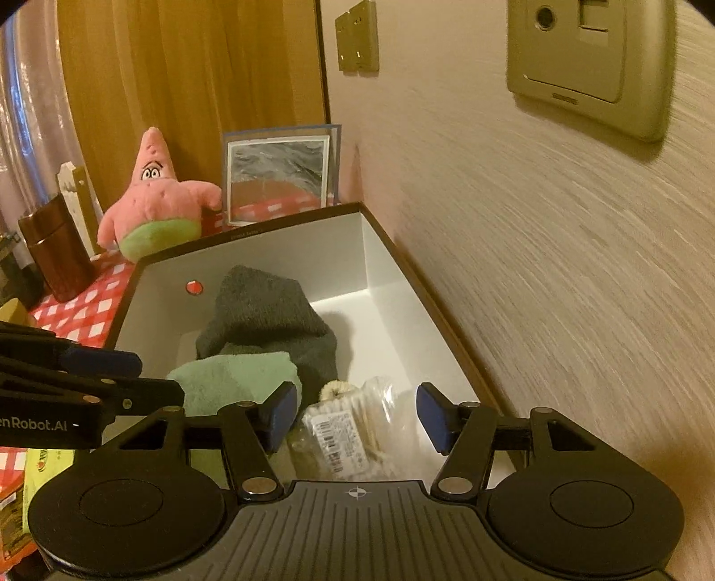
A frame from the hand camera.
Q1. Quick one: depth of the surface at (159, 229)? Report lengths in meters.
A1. The surface at (159, 229) sits 0.453 meters from the camera.

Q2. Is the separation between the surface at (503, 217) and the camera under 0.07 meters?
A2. No.

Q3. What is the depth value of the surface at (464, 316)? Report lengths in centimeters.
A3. Seen from the camera, the surface at (464, 316) lies at a depth of 24.6 centimeters.

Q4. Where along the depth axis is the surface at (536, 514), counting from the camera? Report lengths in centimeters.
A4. The surface at (536, 514) sits 4.5 centimeters from the camera.

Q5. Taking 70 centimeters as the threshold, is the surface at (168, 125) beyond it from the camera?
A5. No.

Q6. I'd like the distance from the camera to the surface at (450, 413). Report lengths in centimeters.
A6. Relative to the camera, the surface at (450, 413) sits at a depth of 10.1 centimeters.

